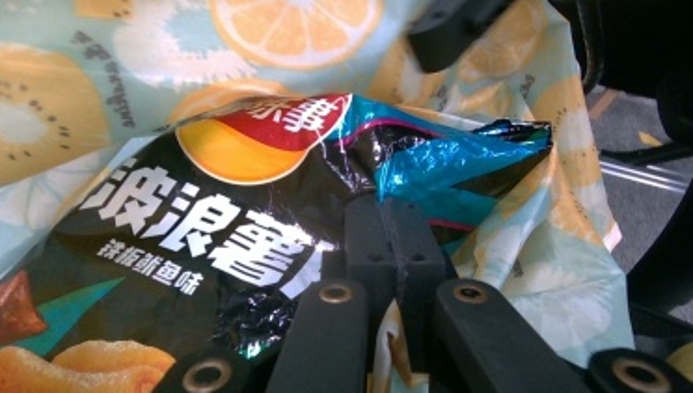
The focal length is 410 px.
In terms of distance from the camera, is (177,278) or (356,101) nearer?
(177,278)

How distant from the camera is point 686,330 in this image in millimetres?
385

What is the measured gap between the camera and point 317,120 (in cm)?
12.3

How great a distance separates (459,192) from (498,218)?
0.015 m

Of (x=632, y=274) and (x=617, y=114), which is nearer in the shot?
(x=632, y=274)

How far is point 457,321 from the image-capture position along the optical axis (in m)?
0.062

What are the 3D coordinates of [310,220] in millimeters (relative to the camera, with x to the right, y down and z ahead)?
(-10, 7, 109)

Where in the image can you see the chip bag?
(226,250)

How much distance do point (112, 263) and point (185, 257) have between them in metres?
0.018

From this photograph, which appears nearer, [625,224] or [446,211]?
[446,211]

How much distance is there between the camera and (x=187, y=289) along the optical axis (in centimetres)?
9.5

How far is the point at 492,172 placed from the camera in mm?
120

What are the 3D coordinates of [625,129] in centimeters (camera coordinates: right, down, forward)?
(90.0, -21.6, 131.1)

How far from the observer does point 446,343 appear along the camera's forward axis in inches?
2.56

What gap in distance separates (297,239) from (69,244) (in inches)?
2.23

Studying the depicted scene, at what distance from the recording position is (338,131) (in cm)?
12.1

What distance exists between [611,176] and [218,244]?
137.3 cm

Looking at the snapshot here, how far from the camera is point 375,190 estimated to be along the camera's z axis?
11.7 cm
